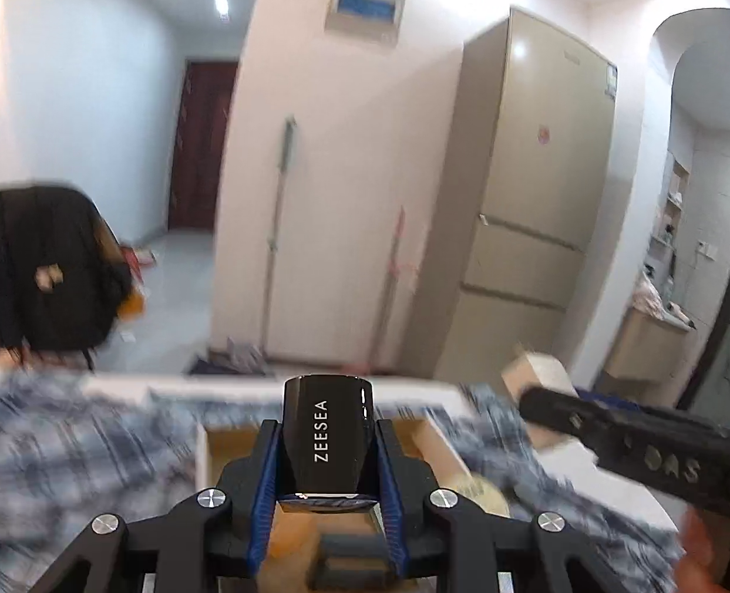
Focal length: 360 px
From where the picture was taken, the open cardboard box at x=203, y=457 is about 0.26 m away.
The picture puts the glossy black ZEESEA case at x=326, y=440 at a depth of 0.10 m.
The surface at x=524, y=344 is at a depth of 1.35 m.
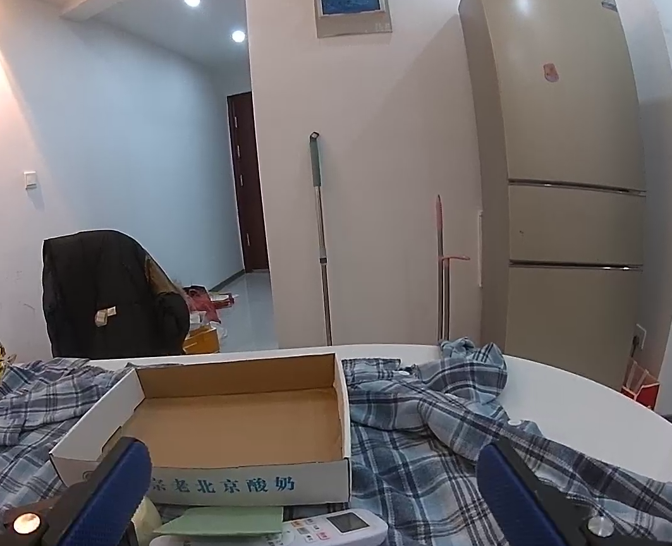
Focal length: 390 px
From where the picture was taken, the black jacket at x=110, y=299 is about 1.35 m away.
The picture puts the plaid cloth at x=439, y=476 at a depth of 0.26 m.
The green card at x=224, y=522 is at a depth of 0.18 m.
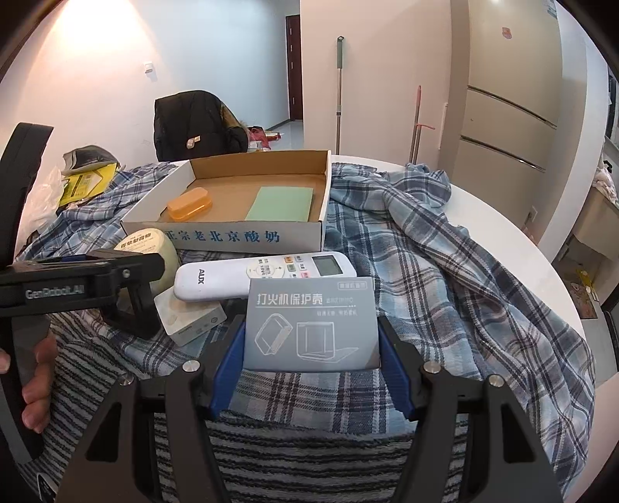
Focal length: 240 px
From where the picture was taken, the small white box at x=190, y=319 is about 0.15 m away.
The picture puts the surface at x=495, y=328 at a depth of 0.14 m.
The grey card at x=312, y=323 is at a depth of 0.11 m.
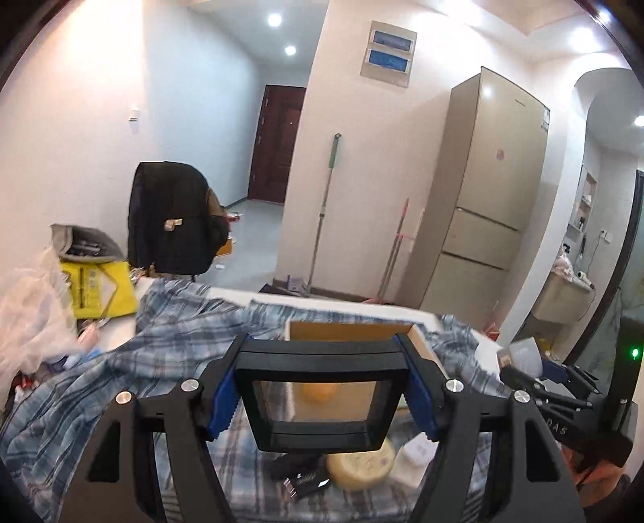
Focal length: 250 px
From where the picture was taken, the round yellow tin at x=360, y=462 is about 0.20 m away.
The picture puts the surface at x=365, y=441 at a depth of 0.11 m.
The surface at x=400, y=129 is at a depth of 1.36 m.
